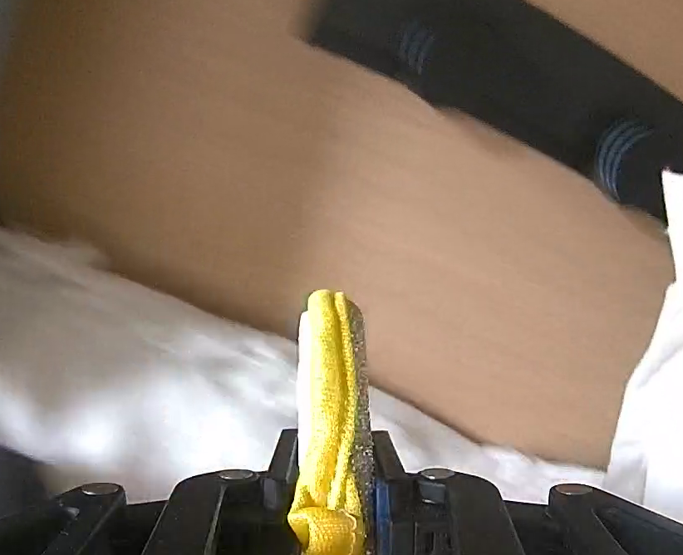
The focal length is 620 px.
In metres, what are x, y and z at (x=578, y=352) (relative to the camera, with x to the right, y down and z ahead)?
(0.185, 0.058, 0.454)

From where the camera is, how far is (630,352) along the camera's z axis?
1.500ft

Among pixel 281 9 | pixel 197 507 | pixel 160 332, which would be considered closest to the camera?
pixel 197 507

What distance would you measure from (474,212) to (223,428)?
21.3cm

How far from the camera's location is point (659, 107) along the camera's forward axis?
356 mm

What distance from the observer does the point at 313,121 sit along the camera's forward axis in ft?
1.19

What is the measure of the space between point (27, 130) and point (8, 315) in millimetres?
115

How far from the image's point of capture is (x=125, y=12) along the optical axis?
1.050ft

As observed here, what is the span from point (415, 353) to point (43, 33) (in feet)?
1.09

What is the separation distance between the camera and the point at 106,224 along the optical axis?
1.229ft

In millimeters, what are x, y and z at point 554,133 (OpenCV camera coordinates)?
(132, -90, 362)

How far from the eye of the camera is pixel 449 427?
1.559 feet

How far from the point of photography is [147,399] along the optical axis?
364mm

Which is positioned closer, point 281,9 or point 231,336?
point 281,9

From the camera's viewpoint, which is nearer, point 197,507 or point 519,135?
point 197,507

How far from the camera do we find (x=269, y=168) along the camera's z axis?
1.226ft

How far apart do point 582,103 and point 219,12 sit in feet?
0.74

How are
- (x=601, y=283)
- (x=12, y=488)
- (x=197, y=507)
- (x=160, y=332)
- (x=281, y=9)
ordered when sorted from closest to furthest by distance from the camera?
(x=197, y=507) → (x=12, y=488) → (x=281, y=9) → (x=160, y=332) → (x=601, y=283)

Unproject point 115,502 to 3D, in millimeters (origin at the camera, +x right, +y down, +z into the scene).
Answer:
(-35, 35, 86)

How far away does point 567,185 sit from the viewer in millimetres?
391

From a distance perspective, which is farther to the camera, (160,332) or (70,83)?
(160,332)

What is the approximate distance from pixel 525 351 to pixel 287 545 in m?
0.38

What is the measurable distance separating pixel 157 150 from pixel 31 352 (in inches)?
5.73
